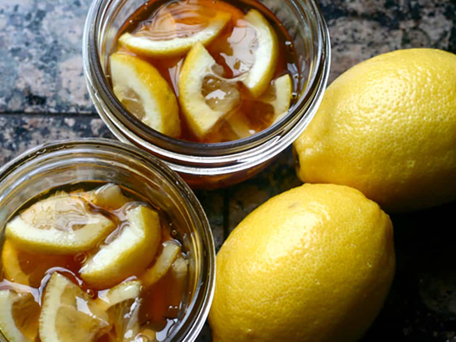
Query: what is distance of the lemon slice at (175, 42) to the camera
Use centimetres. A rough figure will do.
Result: Looks like 31 cm.
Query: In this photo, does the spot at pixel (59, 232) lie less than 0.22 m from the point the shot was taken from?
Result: nope
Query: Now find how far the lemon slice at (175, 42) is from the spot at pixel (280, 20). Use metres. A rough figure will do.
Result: Just about 0.04 m.
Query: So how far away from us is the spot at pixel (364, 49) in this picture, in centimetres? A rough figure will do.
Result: Around 35 cm.
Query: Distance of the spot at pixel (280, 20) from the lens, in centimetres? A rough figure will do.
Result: 32 cm.
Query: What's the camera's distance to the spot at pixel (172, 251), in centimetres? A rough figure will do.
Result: It's roughly 29 cm from the lens.
